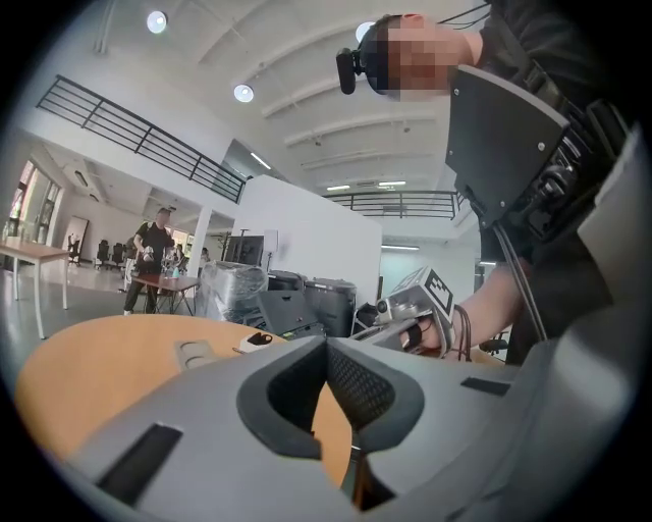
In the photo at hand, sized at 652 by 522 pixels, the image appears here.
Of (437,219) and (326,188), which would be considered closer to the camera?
(437,219)

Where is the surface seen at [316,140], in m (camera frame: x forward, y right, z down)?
(5.677, -0.447, -5.072)

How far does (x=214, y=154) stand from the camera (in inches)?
152.31

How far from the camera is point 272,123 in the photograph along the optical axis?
5.185 metres

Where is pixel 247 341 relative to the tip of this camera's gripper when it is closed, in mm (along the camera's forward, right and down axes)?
(515, -383, 341)

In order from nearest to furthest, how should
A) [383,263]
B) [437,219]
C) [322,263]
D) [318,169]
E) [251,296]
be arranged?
1. [251,296]
2. [322,263]
3. [437,219]
4. [383,263]
5. [318,169]

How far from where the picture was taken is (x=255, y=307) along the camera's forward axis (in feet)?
5.273

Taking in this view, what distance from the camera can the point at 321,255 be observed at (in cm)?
313.0

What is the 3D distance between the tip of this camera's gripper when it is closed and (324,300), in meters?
1.854

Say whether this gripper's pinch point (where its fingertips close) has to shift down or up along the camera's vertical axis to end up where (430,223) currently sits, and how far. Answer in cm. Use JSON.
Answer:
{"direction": "up", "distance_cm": 101.5}

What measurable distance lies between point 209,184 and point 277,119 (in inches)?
155.10

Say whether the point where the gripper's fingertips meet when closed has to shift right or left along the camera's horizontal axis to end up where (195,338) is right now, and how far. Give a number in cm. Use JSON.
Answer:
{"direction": "left", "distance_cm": 65.7}

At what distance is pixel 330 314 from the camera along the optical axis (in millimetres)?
1845

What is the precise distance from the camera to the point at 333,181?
830.3 centimetres

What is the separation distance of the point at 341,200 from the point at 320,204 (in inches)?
92.03

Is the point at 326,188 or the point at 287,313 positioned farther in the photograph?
the point at 326,188

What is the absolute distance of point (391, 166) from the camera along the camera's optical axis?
6.303 m

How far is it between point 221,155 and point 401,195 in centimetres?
620.1

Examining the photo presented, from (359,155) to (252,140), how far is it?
4.589 m

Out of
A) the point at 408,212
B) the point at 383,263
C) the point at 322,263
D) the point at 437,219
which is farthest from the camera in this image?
the point at 383,263

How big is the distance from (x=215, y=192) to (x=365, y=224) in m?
4.651

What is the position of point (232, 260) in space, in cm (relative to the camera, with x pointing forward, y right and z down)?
(355.9, -239.1, 7.5)

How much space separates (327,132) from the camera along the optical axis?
5.199 metres

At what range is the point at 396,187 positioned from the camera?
7.055 m

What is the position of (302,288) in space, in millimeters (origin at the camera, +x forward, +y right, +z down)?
(2453, -401, 497)

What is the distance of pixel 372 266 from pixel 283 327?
201.8 cm

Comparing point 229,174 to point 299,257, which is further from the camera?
point 229,174
